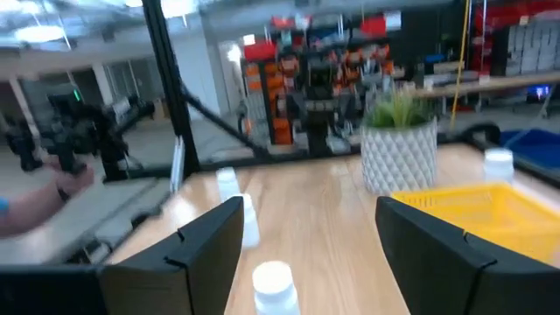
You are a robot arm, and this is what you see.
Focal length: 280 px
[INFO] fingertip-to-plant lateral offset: 18.6 centimetres to the right
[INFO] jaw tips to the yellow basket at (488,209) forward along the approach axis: 23.2 centimetres
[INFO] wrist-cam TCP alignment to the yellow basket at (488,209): 26.5 centimetres to the right, then 14.0 centimetres down
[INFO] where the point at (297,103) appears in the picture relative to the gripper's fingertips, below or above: above
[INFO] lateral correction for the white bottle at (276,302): 1.6 centimetres to the left
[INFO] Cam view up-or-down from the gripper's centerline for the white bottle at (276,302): down
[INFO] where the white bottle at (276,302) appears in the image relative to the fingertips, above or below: below
